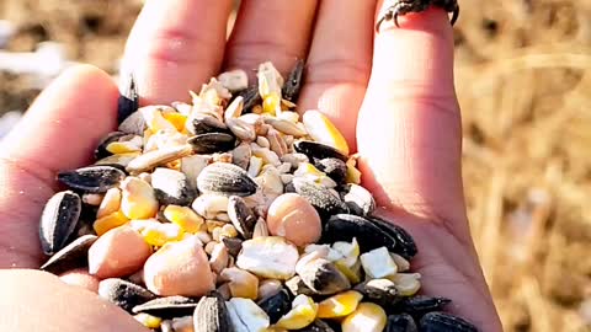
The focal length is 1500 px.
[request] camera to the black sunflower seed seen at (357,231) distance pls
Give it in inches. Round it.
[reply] roughly 9 in
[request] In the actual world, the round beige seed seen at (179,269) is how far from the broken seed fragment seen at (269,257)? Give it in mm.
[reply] roughly 15 mm
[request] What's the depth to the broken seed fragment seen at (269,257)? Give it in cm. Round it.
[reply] roughly 23 cm
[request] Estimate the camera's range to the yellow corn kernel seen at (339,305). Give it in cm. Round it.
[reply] roughly 23 cm
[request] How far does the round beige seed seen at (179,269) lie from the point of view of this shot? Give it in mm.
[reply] roughly 226 mm
